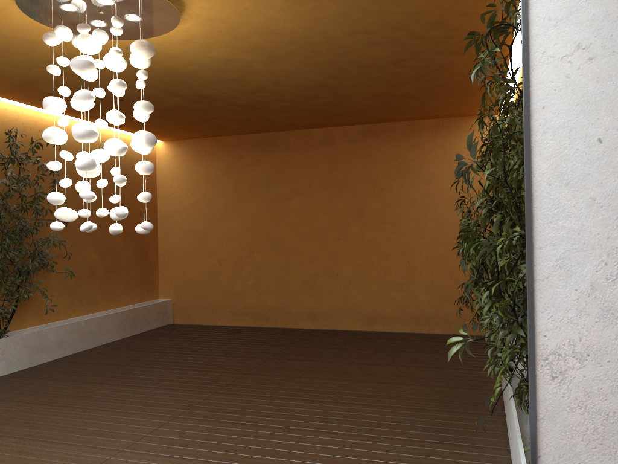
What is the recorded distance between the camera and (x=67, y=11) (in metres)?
3.48

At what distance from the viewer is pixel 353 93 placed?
599 cm

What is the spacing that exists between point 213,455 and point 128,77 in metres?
3.59

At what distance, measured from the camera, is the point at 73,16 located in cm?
355

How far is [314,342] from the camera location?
22.9 feet

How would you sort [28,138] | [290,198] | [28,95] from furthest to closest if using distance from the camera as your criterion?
[290,198], [28,138], [28,95]

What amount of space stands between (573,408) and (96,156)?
3.08 m

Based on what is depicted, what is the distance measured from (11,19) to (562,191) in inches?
149

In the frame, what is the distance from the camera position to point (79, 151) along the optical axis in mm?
7175

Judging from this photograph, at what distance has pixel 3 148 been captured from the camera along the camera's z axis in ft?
19.8

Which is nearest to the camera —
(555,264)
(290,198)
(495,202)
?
(555,264)

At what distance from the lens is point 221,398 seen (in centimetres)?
472

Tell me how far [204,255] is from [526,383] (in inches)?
260

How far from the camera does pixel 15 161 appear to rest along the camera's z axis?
618 centimetres

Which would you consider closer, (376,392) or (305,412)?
(305,412)

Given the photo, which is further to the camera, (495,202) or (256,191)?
(256,191)

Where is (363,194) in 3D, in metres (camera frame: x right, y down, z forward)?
(0.80, -0.54, 7.80)

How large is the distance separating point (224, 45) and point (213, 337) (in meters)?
4.37

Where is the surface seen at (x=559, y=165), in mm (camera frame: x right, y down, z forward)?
(841, -224, 1795)

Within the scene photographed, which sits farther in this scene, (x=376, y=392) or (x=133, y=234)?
(x=133, y=234)

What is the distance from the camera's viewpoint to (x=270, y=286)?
27.1 ft

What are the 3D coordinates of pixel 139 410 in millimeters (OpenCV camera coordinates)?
(-1406, 1481, 4444)

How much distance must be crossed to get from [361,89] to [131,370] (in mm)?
3930
